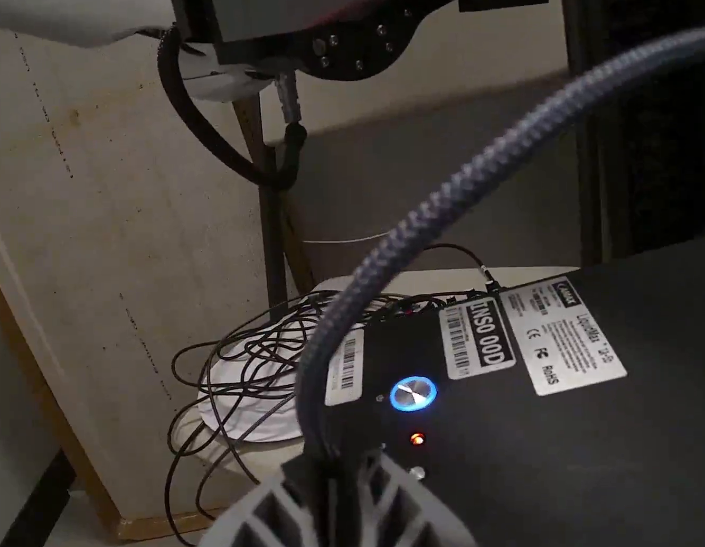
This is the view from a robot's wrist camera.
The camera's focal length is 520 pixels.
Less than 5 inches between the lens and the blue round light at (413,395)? no
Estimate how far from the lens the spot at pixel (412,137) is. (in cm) 102.3 centimetres
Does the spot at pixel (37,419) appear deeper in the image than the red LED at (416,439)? yes
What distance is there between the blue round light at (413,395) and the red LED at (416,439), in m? 0.022 metres
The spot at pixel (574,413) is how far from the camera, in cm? 15.8 centimetres
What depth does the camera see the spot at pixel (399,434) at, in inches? 6.9 inches
